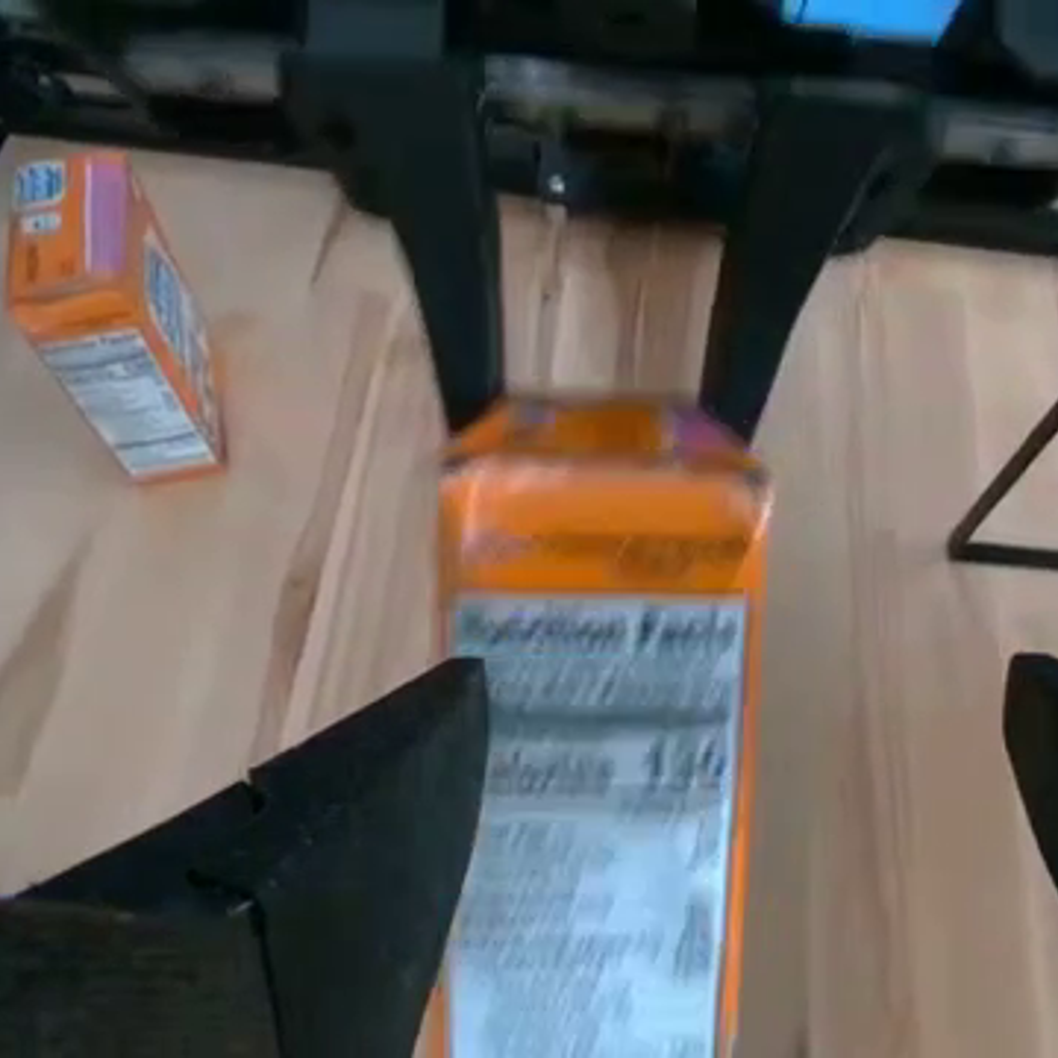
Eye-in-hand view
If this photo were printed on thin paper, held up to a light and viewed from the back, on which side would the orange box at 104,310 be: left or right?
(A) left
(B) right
(B) right

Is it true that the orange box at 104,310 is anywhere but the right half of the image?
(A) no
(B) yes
(B) yes

